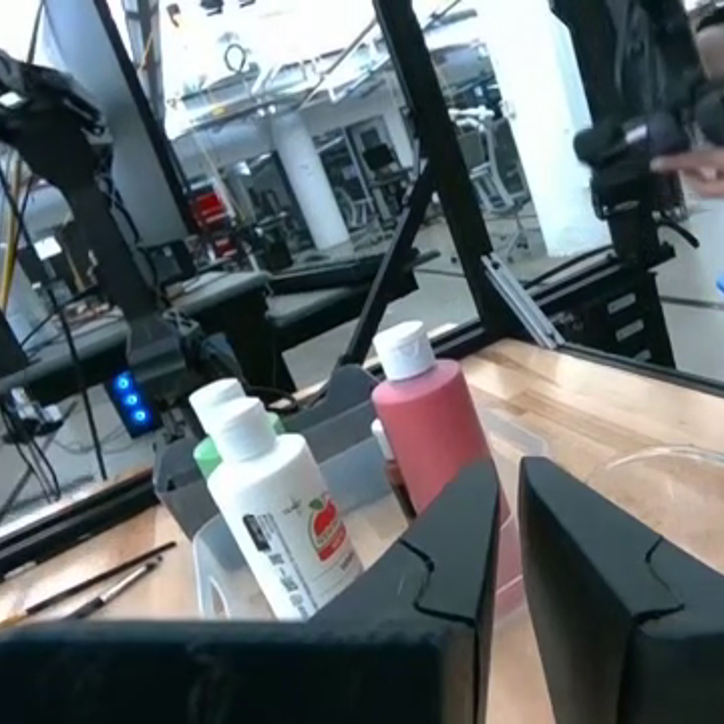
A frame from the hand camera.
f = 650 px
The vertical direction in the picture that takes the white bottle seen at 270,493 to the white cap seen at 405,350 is up.
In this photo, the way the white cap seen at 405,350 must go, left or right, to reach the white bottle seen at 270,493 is left.
